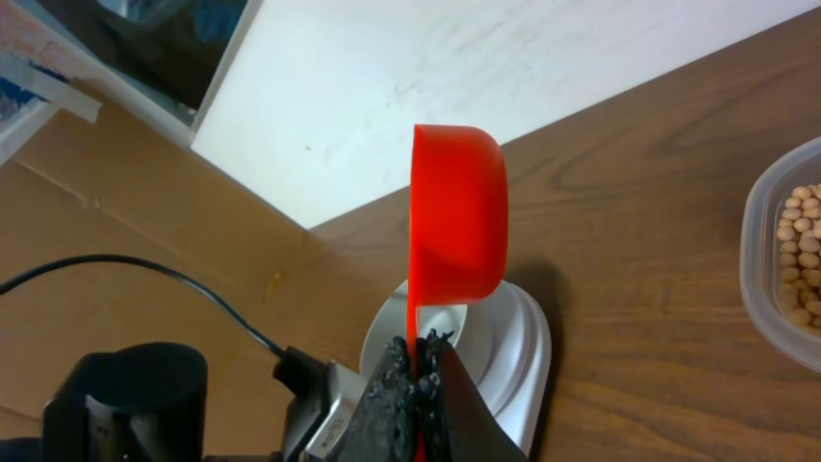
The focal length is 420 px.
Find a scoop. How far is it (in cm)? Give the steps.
Position in the image: (457, 167)
Opposite edges: (456, 303), (461, 127)
Span in the image = sqrt((461 - 456)**2 + (303 - 127)**2) = 176 px
Physical span ~ 4.3 cm
Depth = focal length * physical span / span in the image = 420 * 4.3 / 176 = 10.3 cm
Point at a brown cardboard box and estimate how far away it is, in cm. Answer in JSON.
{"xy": [107, 191], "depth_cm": 88.6}
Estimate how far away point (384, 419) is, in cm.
6.6
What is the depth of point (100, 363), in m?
0.224
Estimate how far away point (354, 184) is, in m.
0.827
